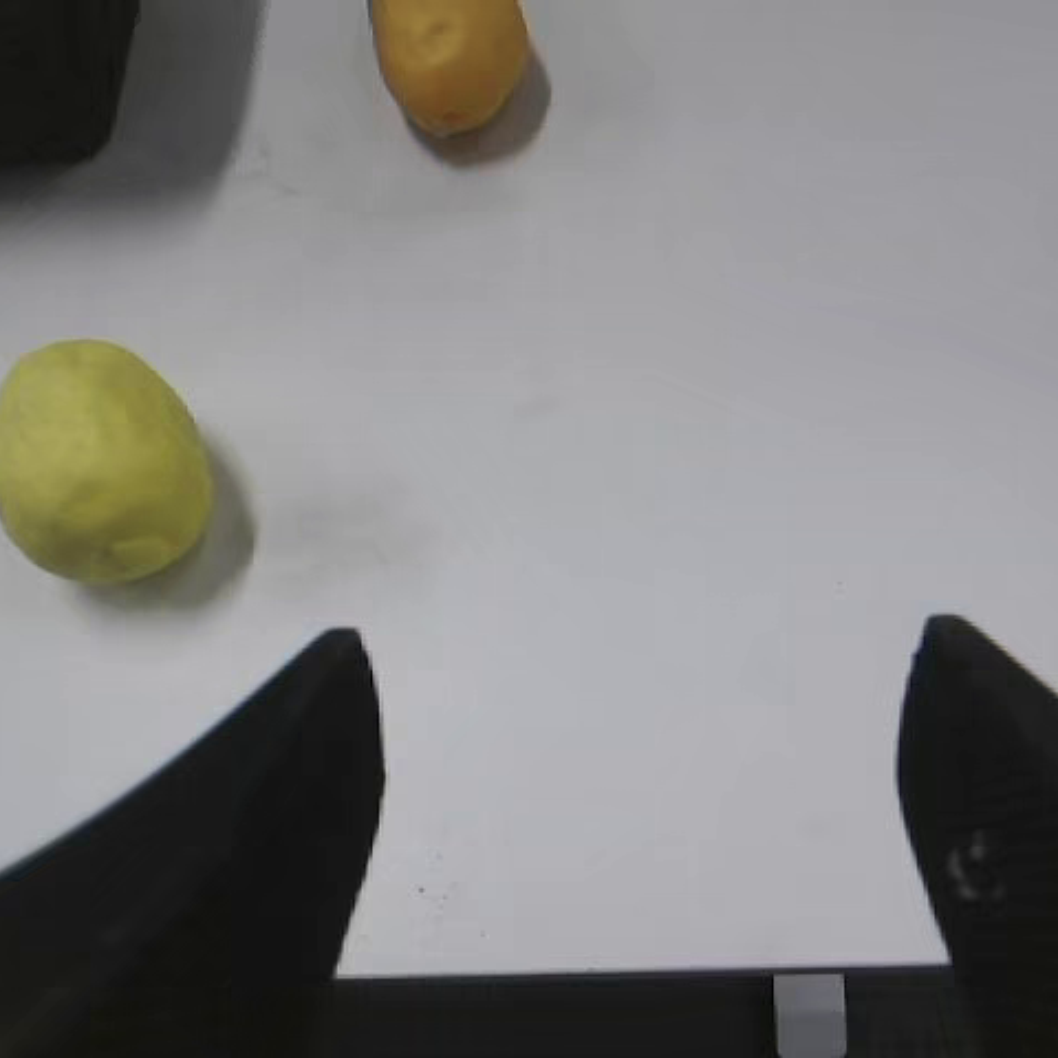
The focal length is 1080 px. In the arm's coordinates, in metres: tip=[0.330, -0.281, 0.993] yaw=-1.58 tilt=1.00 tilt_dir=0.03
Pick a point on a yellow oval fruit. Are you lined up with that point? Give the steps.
Yellow oval fruit: at (98, 483)
Where the gripper would land if lowered straight down: (685, 1005)
Error right in the image ≈ -0.165 m
Error up in the image ≈ 0.133 m
Image right, in the arm's axes = (cos(yaw), sin(yaw)) = (cos(-1.58), sin(-1.58)) = (-0.009, -1.000)
Image up, in the arm's axes = (-sin(yaw), cos(yaw)) = (1.000, -0.009)
Move = error right · image right + error up · image up = -0.165 · (-0.009, -1.000) + 0.133 · (1.000, -0.009) = (0.134, 0.164) m
Goal = tip + move = (0.330, -0.281) + (0.134, 0.164) = (0.464, -0.117) m
Distance to move = √(0.134² + 0.164²) = 0.212 m
Lined up (within 0.02 m)? 0.212 ≥ 0.02, so no
